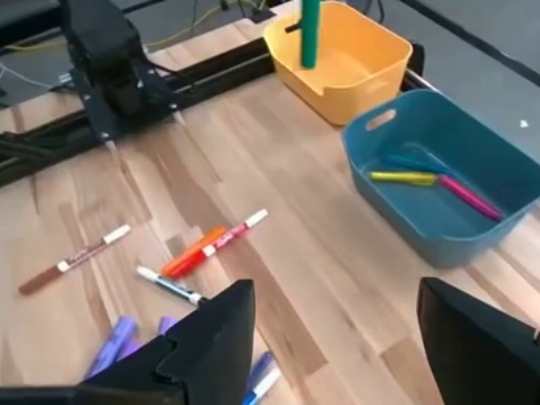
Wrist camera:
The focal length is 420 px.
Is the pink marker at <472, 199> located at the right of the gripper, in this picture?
yes
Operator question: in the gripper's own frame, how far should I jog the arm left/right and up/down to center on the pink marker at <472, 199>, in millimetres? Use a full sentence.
In the gripper frame, pointing the fingers straight at the pink marker at <472, 199> calls for a shift of 192 millimetres to the right and 93 millimetres down.
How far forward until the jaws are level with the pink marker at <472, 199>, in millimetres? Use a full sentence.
The axial distance from the jaws to the pink marker at <472, 199> is 381 millimetres.
